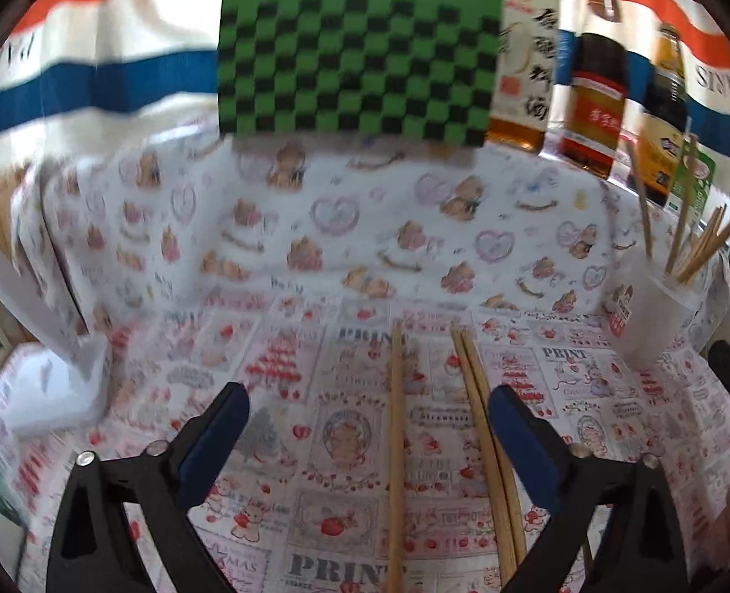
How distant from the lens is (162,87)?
172mm

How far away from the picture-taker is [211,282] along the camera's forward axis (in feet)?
0.818

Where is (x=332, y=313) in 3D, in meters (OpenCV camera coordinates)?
(-0.027, 0.014, 0.243)

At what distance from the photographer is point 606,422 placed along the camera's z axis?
15.6cm

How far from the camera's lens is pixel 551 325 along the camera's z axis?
250 millimetres

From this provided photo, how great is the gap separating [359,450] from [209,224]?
202mm

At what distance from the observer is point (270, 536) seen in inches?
4.02

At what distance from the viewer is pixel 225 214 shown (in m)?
0.211

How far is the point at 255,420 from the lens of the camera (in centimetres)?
15.7

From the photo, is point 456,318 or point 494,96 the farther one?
point 456,318

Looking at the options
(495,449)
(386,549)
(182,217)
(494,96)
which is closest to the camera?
(386,549)

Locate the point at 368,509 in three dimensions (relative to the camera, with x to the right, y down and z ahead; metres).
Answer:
(0.002, 0.106, 0.120)

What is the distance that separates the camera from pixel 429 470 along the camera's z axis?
0.139m

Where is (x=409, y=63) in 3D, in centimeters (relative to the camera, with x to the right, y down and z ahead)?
(2.5, -13.4, 13.1)

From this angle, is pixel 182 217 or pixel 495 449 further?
pixel 182 217

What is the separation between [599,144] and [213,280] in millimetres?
384

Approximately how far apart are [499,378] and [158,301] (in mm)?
324

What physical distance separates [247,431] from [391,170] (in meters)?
0.192

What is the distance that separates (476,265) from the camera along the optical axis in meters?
0.241

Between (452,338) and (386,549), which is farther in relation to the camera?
(452,338)

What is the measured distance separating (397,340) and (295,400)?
91 millimetres

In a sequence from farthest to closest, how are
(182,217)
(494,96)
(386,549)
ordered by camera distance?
(182,217) > (494,96) > (386,549)

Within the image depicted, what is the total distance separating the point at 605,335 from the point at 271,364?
12.84 inches
